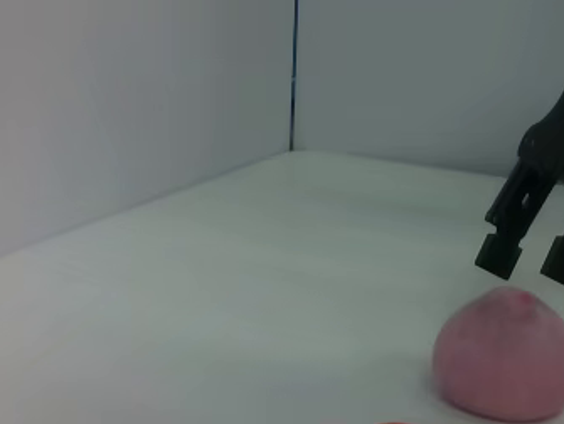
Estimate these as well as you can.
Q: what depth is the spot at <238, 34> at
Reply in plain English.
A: Its depth is about 76.5 cm.
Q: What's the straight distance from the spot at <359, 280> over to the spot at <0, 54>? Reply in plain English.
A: Estimated: 23.1 cm.
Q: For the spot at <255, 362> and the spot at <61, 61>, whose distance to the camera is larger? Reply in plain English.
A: Probably the spot at <61, 61>.
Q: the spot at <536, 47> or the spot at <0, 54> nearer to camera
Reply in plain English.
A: The spot at <0, 54> is nearer.
